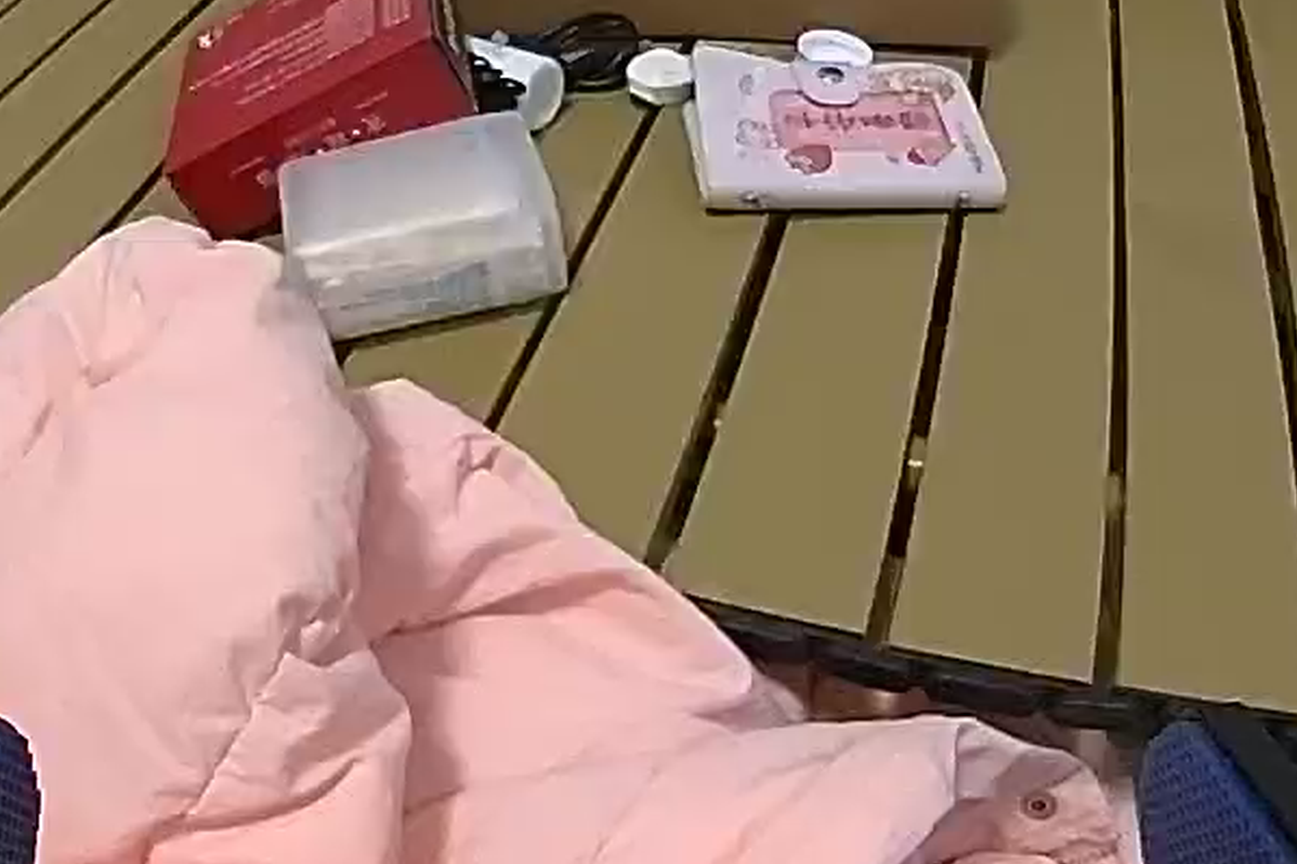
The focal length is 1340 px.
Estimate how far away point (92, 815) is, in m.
0.22
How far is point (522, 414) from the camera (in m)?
0.39
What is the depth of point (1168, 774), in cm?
10.4
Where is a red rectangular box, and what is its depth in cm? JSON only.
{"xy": [343, 53], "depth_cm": 43.5}
